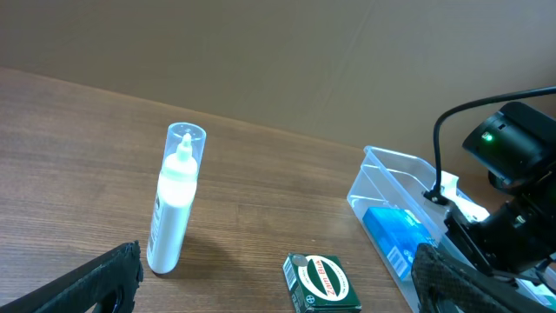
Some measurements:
Prompt: L/R offset to the bottle near <176, 188> from the tips? No need to be exact.
Response: Left: 79 mm.

Prompt: Distance between end-effector fingertips and the green box near <317, 282>? No need to be exact.
Response: 210 mm.

Prompt: Camera-to-bottle near <176, 188> range? No need to be exact.
Response: 218 mm.

